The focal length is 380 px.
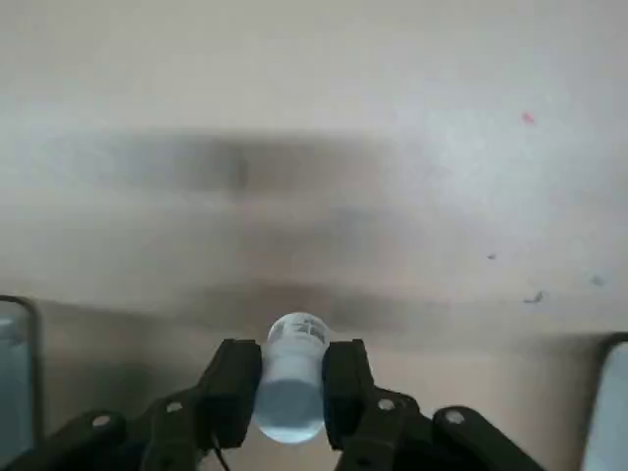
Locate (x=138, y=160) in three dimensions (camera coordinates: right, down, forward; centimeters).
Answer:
(-10.2, -4.5, 21.6)

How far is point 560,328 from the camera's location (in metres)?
0.218

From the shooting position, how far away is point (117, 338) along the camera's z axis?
0.240 metres

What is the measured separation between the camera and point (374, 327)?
22.6 centimetres

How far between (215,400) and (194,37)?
0.184m

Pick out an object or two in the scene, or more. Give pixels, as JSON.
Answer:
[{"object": "ribbed white cap", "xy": [292, 339]}]

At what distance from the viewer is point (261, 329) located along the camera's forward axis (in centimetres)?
23.1

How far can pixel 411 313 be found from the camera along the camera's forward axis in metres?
0.222

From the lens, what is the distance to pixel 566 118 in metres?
0.195

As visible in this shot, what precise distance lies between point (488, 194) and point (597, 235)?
6.4cm

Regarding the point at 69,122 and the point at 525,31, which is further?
the point at 69,122

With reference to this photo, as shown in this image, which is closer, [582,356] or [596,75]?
[596,75]

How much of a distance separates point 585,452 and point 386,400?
0.209 meters

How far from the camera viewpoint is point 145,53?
20.5 centimetres

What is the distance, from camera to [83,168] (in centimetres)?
22.0

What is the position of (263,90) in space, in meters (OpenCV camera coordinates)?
(-0.029, -0.080, 0.204)

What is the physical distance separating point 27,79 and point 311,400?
23.2cm

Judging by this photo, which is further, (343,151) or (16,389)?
(16,389)
